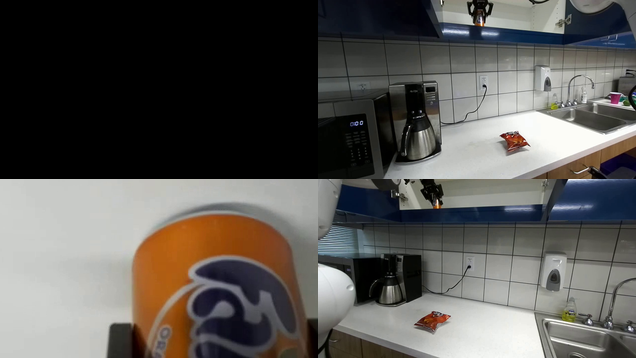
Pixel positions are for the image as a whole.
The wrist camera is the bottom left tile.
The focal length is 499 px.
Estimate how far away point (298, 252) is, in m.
0.188
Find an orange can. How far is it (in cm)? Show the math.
Position in the image: (211, 239)
Edges: (143, 354), (306, 324)
Size in pixels = sqrt((306 - 143)^2 + (354 - 324)^2) = 166 px
Actual size: about 4.9 cm
Depth = focal length * actual size / size in pixels = 499 * 4.9 / 166 = 14.7 cm
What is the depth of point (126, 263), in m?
0.196
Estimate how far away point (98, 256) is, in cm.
19.5
